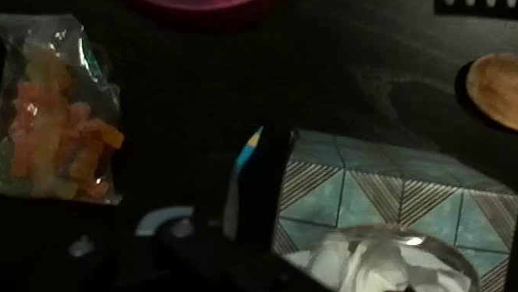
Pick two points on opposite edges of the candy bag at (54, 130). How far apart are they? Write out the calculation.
Physical size ≈ 12.0 cm
Opposite edges: (44, 16), (61, 199)
Apparent size = √((61 - 44)² + (199 - 16)²) = 184 px
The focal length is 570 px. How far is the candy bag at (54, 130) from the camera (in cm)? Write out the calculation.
Distance = focal length × physical size / apparent size = 570 × 12.0 / 184 = 37.2 cm
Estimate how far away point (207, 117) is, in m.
0.390
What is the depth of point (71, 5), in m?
0.387
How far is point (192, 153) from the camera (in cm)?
39.1
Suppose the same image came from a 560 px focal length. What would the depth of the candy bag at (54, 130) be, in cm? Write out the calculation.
Distance = focal length × physical size / apparent size = 560 × 12.0 / 184 = 36.5 cm
